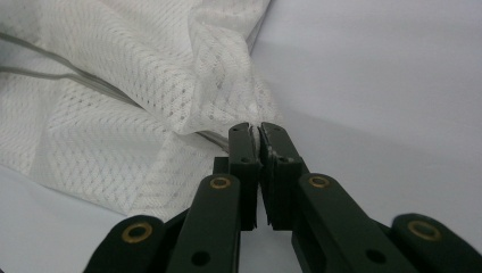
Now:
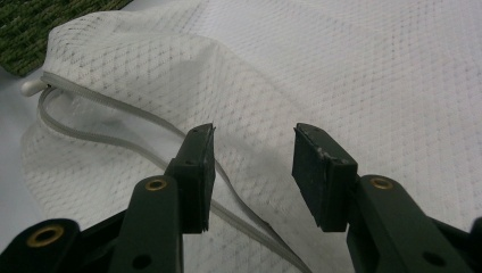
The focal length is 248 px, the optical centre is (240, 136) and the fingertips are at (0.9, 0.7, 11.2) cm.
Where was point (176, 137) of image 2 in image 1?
[37, 54]
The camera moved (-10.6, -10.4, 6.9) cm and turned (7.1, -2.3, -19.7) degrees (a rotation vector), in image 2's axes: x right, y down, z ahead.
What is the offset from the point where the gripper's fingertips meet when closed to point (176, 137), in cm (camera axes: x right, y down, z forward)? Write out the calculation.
In image 1: (37, 54)
Lens distortion: small
Corrected for the turn = (37, 54) rotated by (-7.1, 2.3, 19.7) degrees = (93, 32)
Parallax in y = 32 − 137 = -105 px
Pixels from centre = 32 − 136 = -104 px
Depth = (focal length × move down − pixels from centre × move ahead) / parallax = (248 × (-10.4) − (-104) × 6.9) / (-105) = (-2579.2 − (-717.6)) / (-105) = -1861.6 / (-105) = 17.7 cm
Right of the camera = (x − centre x) × depth / focal length = (176 − 240) × 17.7 / 248 = -4.6 cm
Down from the camera = (y − centre y) × depth / focal length = (137 − 136) × 17.7 / 248 = 0.1 cm
Offset = (right, down, depth) − fingertips = (-4.6, 0.1, 17.7) − (0.9, 0.7, 11.2) = (-5.5, -0.6, 6.5) cm
Between the fingers? no
